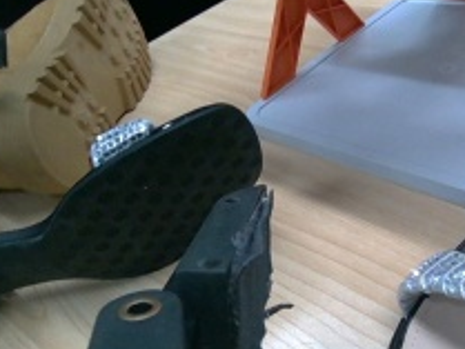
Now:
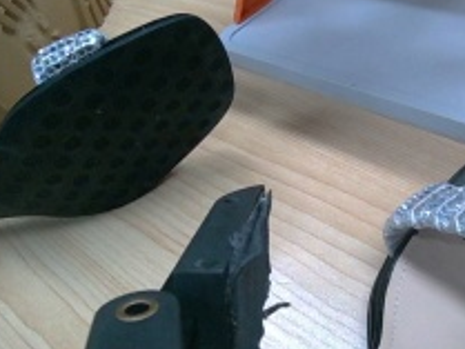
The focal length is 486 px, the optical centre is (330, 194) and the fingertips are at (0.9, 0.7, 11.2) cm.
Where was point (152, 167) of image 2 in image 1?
[188, 234]
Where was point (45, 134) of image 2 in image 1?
[99, 208]
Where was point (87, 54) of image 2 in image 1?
[138, 140]
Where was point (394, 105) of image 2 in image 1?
[407, 175]
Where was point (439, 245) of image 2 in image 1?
[448, 308]
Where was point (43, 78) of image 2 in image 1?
[100, 161]
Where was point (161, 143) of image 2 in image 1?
[197, 213]
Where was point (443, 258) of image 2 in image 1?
[453, 321]
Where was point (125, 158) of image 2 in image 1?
[165, 227]
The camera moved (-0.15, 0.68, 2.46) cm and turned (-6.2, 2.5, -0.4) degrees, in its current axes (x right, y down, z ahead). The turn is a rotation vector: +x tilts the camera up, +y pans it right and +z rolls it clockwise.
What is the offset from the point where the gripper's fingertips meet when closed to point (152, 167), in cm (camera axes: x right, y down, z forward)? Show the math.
Same point in image 1: (188, 234)
Lens distortion: small
With the camera's turn undone = (188, 234) rotated by (6.2, -2.5, 0.4) degrees = (165, 180)
Parallax in x = 165 - 152 = 13 px
Pixels from centre = 165 - 330 = -165 px
Depth = (focal length * move right - pixels from centre * move ahead) / parallax = (486 * (-0.15) - (-165) * 2.46) / 13 = (-72.9 - (-405.9)) / 13 = 333 / 13 = 25.6 cm
Right of the camera = (x - centre x) * depth / focal length = (152 - 330) * 25.6 / 486 = -9.4 cm
Down from the camera = (y - centre y) * depth / focal length = (167 - 194) * 25.6 / 486 = -1.4 cm
Offset = (right, down, depth) - fingertips = (-9.4, -1.4, 25.6) - (0.9, 0.7, 11.2) = (-10.3, -2.1, 14.4) cm
Would the fingertips close on that exact spot? no
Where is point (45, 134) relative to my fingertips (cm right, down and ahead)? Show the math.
Same point in image 1: (99, 208)
Lens distortion: small
With the camera's turn undone = (99, 208) rotated by (6.2, -2.5, 0.4) degrees = (72, 153)
Parallax in x = 72 - 45 = 27 px
Pixels from centre = 72 - 330 = -258 px
Depth = (focal length * move right - pixels from centre * move ahead) / parallax = (486 * (-0.15) - (-258) * 2.46) / 27 = (-72.9 - (-634.68)) / 27 = 561.78 / 27 = 20.8 cm
Right of the camera = (x - centre x) * depth / focal length = (45 - 330) * 20.8 / 486 = -12.2 cm
Down from the camera = (y - centre y) * depth / focal length = (134 - 194) * 20.8 / 486 = -2.6 cm
Offset = (right, down, depth) - fingertips = (-12.2, -2.6, 20.8) - (0.9, 0.7, 11.2) = (-13.1, -3.3, 9.6) cm
Would the fingertips close on that exact spot? no
